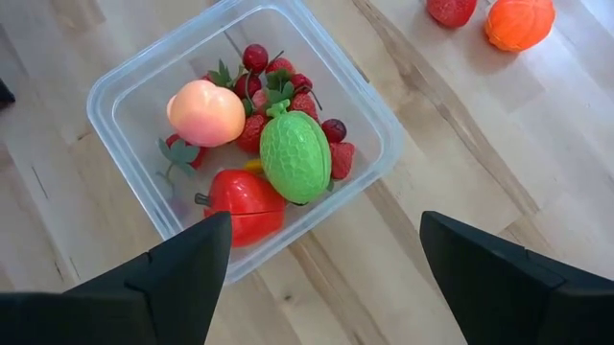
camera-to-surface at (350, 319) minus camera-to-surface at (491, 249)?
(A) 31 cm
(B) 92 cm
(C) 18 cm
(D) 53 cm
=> C
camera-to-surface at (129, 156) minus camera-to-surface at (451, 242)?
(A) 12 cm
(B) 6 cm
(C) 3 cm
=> A
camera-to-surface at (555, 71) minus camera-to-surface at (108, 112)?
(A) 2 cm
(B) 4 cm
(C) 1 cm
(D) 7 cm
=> D
